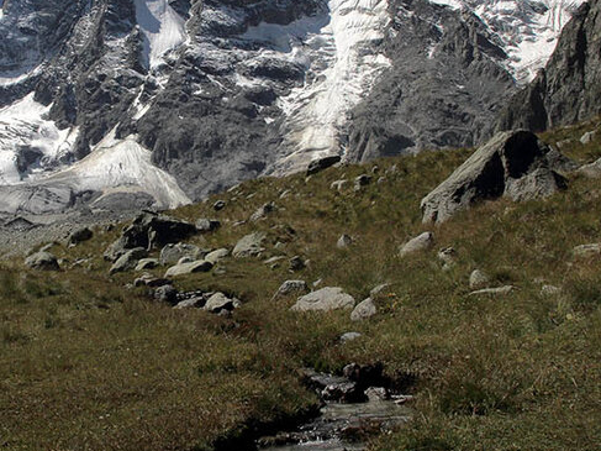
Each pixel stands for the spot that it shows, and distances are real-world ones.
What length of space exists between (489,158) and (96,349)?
17539mm

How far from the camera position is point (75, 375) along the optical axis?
1970cm

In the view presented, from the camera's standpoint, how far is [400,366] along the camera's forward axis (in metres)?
21.1

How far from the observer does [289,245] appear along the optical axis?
3748cm

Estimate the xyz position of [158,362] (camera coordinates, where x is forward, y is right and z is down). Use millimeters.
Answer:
(21495, -3963, 3771)

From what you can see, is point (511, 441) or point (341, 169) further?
point (341, 169)

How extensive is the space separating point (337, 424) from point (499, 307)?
20.1ft

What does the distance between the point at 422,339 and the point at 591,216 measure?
24.5 ft

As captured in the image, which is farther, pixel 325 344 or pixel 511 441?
pixel 325 344

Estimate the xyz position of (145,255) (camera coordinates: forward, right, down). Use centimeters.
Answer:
(4251, -865, 165)

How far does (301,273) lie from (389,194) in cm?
771

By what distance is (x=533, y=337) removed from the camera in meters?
19.5

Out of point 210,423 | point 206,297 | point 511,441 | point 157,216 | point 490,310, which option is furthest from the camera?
point 157,216

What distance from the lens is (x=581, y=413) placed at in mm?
14992

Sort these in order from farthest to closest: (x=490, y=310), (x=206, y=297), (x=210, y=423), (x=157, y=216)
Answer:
(x=157, y=216) → (x=206, y=297) → (x=490, y=310) → (x=210, y=423)

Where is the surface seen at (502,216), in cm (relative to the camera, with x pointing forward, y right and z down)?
(2818, 676, -37)

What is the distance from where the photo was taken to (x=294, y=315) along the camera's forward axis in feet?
89.4

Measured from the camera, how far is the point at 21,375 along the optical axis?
64.1 feet

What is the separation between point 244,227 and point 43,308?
56.8ft

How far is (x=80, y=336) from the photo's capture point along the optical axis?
2398cm

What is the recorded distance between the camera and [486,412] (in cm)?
1606

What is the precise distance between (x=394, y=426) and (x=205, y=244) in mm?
26780

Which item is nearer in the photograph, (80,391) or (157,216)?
(80,391)
